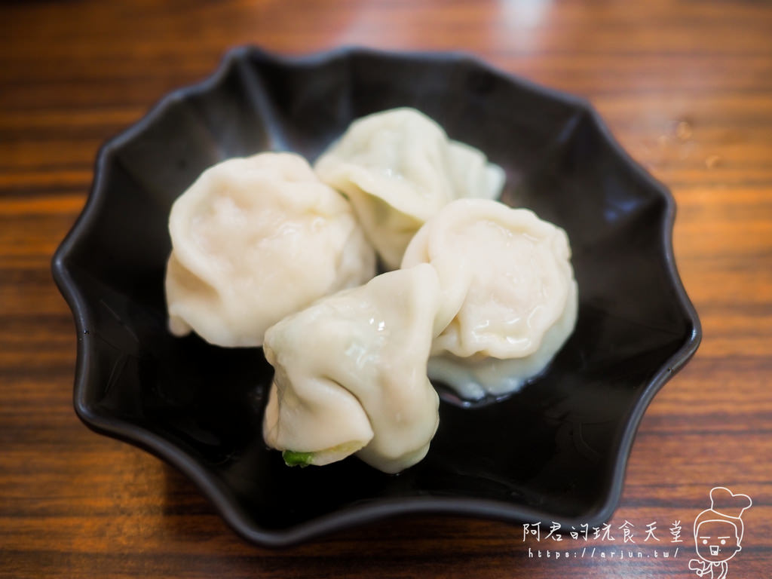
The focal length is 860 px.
Guess how far the black bowl is from the lens.
a: 20.3 cm
b: 180.8 cm
c: 87.2 cm
d: 42.1 cm
-> a
How wide must the gripper open to fit around the dumpling near x=258, y=249?
a: 8.5 cm
b: 2.7 cm
c: 4.8 cm
d: 14.9 cm
-> c
Would you say the black bowl is wider than 40 cm?
a: No
b: Yes
-> a
What's the length of the vector from the dumpling near x=258, y=249 to the black bowl near x=229, y=386?
a: 12.2 cm
b: 6.3 cm
c: 3.3 cm
-> c
